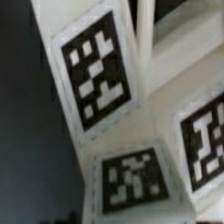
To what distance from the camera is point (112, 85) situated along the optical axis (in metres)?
0.08

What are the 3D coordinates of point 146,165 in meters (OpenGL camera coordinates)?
(0.012, -0.010, -0.072)

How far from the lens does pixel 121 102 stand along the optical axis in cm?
8.2

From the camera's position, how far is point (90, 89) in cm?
8.1

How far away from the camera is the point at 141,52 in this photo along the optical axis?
88mm

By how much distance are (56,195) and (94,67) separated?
0.11 meters

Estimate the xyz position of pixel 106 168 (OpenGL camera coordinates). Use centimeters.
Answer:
(-0.2, -1.1, -7.6)

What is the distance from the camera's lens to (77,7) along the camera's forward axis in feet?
0.25

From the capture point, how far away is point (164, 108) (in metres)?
0.09

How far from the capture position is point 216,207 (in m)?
0.18

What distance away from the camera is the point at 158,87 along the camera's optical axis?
0.09 m

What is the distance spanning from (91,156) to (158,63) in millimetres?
35

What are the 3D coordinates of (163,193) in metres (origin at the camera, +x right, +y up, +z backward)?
(0.015, -0.014, -0.062)

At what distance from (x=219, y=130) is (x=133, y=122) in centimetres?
3.6

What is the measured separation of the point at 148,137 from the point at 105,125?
1.8 centimetres

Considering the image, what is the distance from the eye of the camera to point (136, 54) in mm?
79

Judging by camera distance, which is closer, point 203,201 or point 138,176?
point 138,176

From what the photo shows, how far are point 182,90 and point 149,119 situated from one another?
1.6 cm
